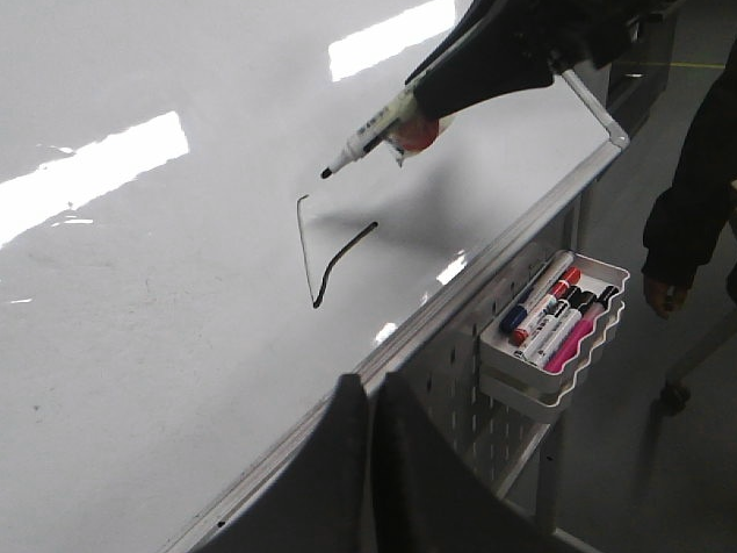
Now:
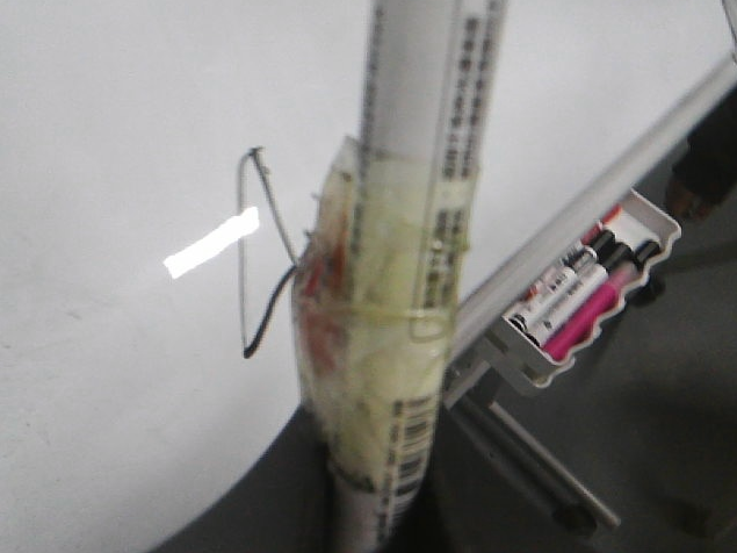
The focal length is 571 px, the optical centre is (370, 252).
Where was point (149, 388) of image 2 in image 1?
[263, 320]
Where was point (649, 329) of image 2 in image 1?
[693, 435]
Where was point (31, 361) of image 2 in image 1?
[202, 301]
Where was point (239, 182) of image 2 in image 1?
[295, 213]
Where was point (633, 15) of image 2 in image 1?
[516, 118]
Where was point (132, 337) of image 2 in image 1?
[251, 291]
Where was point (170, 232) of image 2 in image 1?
[263, 237]
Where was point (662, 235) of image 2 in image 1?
[618, 282]
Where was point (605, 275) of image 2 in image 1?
[579, 314]
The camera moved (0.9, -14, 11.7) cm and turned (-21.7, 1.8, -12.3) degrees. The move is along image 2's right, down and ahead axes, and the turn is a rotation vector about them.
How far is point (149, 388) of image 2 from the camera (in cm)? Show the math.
Match in image 1: (263, 320)
Lens distortion: small
Without the rotation = (263, 320) rotated by (21.7, -1.8, 12.3) degrees = (252, 73)
Parallax in y = 73 − 388 = -315 px
Pixels from centre = 73 − 252 = -179 px
Depth = (focal length × move down − pixels from centre × move ahead) ÷ parallax = (571 × (-14) − (-179) × 11.7) ÷ (-315) = (-7994 − (-2094.3)) ÷ (-315) = -5899.7 ÷ (-315) = 18.7 cm
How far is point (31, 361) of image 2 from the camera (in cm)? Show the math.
Match in image 1: (202, 301)
Lens distortion: small
Without the rotation = (202, 301) rotated by (21.7, -1.8, 12.3) degrees = (190, 38)
Parallax in y = 38 − 361 = -323 px
Pixels from centre = 38 − 252 = -214 px
Depth = (focal length × move down − pixels from centre × move ahead) ÷ parallax = (571 × (-14) − (-214) × 11.7) ÷ (-323) = (-7994 − (-2503.8)) ÷ (-323) = -5490.2 ÷ (-323) = 17.0 cm
